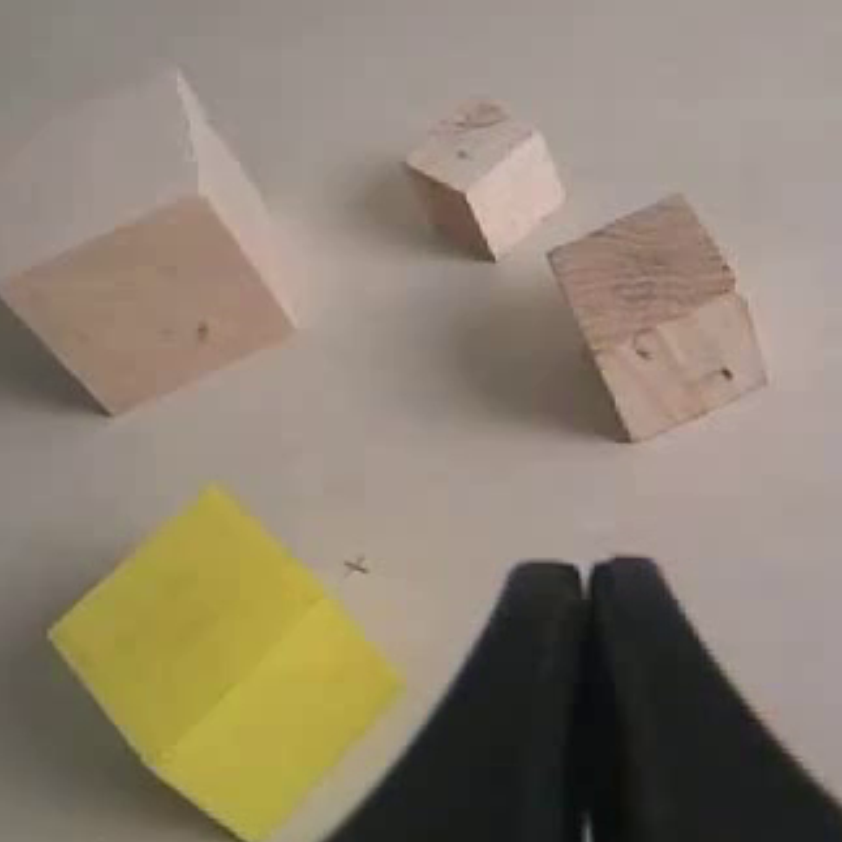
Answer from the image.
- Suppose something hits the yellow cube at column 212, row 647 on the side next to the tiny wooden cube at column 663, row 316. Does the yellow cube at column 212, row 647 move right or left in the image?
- Left
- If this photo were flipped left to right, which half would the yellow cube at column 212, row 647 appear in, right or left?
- Right
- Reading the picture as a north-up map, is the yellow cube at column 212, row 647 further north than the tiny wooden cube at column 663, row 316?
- No
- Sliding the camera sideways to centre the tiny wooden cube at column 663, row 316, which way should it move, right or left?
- Right
